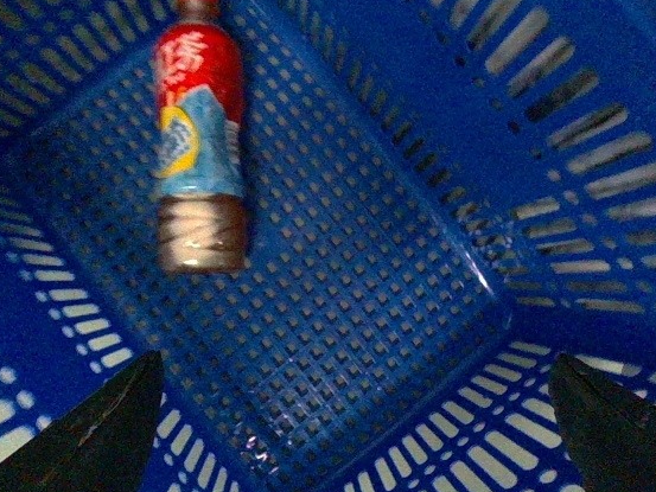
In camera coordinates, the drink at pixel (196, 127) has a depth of 32 cm.
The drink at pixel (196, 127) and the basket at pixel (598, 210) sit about 25 cm from each other.
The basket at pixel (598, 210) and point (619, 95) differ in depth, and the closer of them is point (619, 95).
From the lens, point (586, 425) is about 9 cm away.
